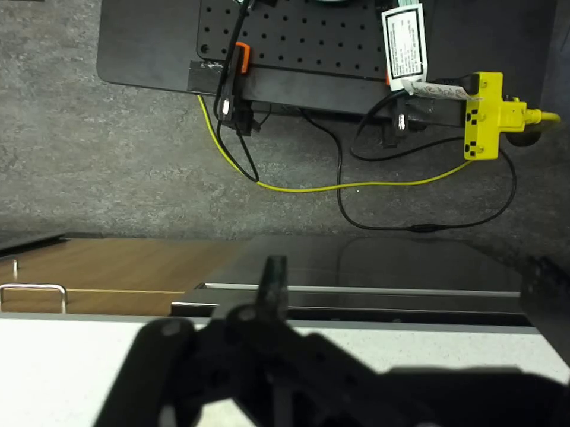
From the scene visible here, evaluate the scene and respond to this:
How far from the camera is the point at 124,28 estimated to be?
22.54 inches

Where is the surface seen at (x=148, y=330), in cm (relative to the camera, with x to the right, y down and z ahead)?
(-3.3, 2.9, 11.1)

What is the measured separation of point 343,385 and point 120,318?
56.1 centimetres

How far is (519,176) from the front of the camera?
128.2 cm

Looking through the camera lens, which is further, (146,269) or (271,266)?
(146,269)

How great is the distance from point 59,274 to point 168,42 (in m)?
0.561

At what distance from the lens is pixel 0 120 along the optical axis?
61.17 inches

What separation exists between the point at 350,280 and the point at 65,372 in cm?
43.5

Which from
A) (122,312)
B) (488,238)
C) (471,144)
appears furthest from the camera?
(488,238)

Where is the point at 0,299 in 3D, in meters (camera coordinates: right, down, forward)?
(-0.430, 0.131, 0.697)

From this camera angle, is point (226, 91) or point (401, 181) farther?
point (401, 181)

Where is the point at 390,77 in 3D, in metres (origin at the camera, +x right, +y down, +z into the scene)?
(0.123, -0.157, 0.496)

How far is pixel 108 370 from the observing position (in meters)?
0.580

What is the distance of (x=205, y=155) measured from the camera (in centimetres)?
145.1

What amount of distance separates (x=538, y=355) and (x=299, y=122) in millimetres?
1012

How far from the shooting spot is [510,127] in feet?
1.615

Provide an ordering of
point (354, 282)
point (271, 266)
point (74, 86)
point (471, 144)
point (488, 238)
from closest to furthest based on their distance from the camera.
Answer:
point (271, 266)
point (471, 144)
point (354, 282)
point (488, 238)
point (74, 86)

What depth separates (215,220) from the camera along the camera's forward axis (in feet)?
4.797

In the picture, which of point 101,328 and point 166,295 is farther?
point 166,295

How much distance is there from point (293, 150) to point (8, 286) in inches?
34.07

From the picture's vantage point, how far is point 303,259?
94.6 centimetres

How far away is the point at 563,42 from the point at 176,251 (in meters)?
1.256

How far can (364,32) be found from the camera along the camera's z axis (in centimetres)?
53.2
